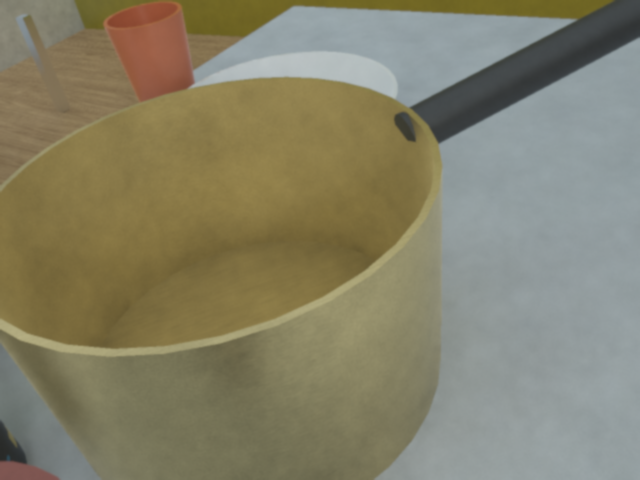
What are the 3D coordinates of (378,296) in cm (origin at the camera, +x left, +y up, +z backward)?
(-2.0, -1.9, -20.6)

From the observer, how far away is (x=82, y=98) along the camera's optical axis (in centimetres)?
251.9

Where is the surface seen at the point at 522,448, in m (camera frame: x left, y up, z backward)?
(-0.089, -0.091, -0.267)

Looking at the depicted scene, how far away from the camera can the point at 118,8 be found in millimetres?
3093

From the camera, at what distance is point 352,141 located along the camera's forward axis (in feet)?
1.092

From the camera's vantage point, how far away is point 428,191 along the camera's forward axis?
0.276m

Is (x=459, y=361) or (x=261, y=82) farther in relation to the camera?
(x=261, y=82)

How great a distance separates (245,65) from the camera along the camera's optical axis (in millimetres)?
544

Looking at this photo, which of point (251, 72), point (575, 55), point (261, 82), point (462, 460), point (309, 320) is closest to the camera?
point (309, 320)

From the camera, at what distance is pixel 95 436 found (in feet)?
0.747

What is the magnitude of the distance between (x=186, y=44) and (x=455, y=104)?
315mm

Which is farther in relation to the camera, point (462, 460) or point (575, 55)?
point (575, 55)

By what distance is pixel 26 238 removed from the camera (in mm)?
293

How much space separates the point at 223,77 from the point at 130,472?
0.380m

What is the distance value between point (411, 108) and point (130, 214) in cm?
17.4

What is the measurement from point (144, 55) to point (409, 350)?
1.208 feet

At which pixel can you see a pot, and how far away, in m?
(245, 251), 0.400 m

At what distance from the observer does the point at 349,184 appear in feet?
1.161
